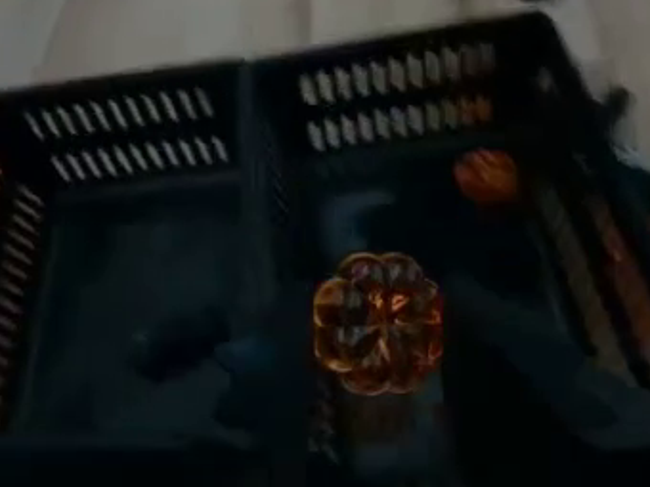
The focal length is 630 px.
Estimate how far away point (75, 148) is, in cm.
25.3
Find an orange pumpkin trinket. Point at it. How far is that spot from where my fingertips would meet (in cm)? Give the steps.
Where the fingertips would meet: at (371, 307), depth ≈ 10.9 cm
Orange pumpkin trinket: at (377, 317), depth ≈ 9.7 cm
Ahead = object depth − fingertip depth = 9.7 − 10.9 = -1.2 cm
Right of the fingertips ≈ 0.0 cm
Down from the fingertips ≈ 0.0 cm
Straight-line distance = √(ahead² + right² + down²) = √((-1.2)² + 0.0² + 0.0²) = 1.2 cm
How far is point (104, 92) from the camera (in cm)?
23.4
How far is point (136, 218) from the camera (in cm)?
26.1
